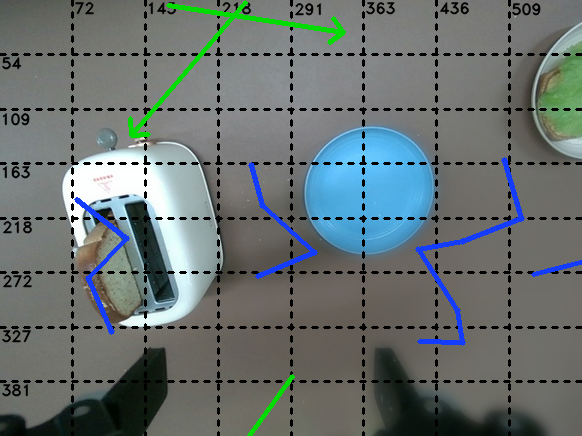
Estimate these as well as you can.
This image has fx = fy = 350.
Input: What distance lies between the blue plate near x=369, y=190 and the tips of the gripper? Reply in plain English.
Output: The blue plate near x=369, y=190 sits 42.5 centimetres from the gripper's fingertips.
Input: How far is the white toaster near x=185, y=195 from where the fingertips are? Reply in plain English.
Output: The Euclidean distance from the gripper fingertips to the white toaster near x=185, y=195 is 32.7 centimetres.
